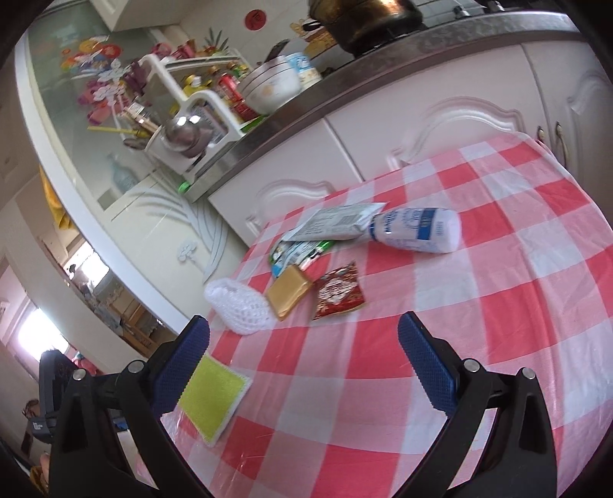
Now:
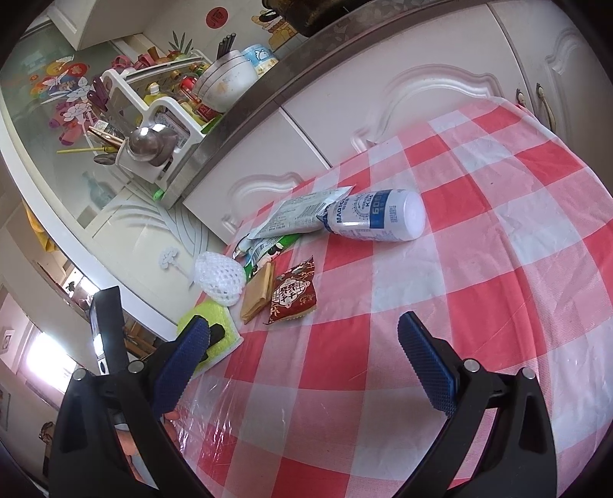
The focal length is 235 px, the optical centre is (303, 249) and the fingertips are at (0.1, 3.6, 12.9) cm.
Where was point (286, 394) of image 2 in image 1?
[332, 384]
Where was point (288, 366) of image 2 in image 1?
[333, 359]
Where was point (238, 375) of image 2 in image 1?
[274, 368]
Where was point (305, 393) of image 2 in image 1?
[353, 383]
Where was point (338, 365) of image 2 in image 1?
[386, 356]
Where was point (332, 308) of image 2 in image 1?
[377, 306]
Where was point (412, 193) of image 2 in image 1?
[454, 212]
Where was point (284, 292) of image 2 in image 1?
[331, 290]
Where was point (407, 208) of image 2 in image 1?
[450, 224]
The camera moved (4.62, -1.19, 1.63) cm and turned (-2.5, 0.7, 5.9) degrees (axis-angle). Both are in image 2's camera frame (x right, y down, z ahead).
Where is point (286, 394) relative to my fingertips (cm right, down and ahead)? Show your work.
Same point in image 1: (332, 384)
Lens distortion: too large to triangulate
Depth by eye ~ 15.9 cm
Right of the camera ~ -1.3 cm
Down from the camera ~ 11.3 cm
From the fingertips = (right, down, depth) - fingertips = (-1.3, 11.3, 15.9) - (0.1, 3.6, 12.9) = (-1.4, 7.7, 3.0) cm
Between the fingers? no
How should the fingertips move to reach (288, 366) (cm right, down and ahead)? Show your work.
Same point in image 1: (333, 359)
Lens distortion: too large to triangulate
Depth by eye ~ 17.8 cm
Right of the camera ~ -1.2 cm
Down from the camera ~ 9.7 cm
From the fingertips = (right, down, depth) - fingertips = (-1.2, 9.7, 17.8) - (0.1, 3.6, 12.9) = (-1.3, 6.1, 4.9) cm
Between the fingers? no
